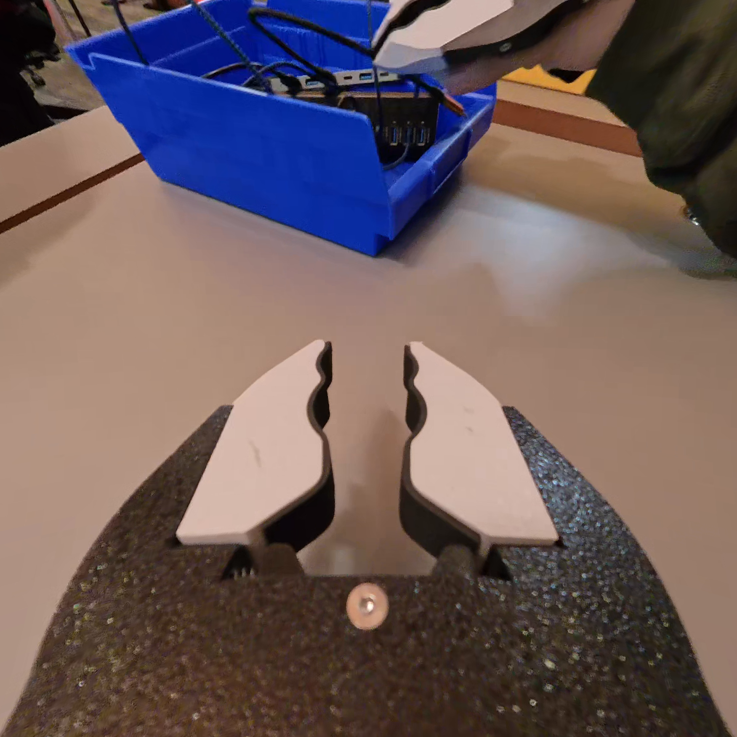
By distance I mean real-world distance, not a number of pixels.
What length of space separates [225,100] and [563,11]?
0.662ft

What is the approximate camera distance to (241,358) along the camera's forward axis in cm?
22.9

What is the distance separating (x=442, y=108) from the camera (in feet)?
1.110

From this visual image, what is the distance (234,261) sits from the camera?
0.928 ft

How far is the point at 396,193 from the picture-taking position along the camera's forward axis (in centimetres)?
23.4

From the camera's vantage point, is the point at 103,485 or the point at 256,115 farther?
the point at 256,115

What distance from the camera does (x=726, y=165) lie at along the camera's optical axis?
0.691 ft

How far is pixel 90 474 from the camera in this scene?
0.188m

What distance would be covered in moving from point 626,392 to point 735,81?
0.176 metres

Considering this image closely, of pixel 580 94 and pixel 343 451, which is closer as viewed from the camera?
pixel 343 451

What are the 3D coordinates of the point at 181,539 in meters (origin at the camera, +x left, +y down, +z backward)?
(0.034, 0.031, -0.061)

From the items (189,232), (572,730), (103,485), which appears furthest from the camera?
(189,232)

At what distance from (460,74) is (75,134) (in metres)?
0.467

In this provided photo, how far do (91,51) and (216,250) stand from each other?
0.184 meters

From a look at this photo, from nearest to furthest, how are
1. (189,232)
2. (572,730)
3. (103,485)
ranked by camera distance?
(572,730)
(103,485)
(189,232)

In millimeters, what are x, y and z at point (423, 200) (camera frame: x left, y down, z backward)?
(-44, -132, -270)

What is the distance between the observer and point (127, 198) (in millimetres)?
339

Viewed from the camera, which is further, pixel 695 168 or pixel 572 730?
pixel 695 168

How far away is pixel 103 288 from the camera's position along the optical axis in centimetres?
26.9

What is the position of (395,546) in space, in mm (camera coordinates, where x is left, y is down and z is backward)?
(-13, 87, -163)

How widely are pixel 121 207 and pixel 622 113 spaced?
1.396 feet

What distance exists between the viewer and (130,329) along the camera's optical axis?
24.5 centimetres

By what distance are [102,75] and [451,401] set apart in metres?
0.378
